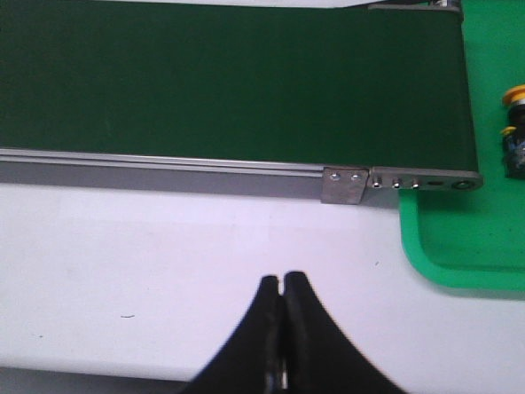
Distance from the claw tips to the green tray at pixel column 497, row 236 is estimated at 11.7 inches.
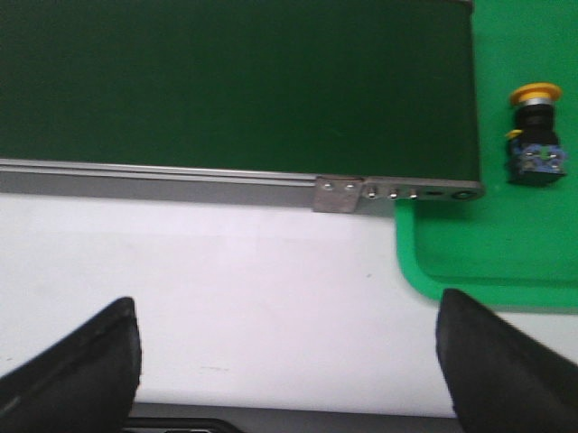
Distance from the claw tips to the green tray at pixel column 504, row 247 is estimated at 11.3 inches.
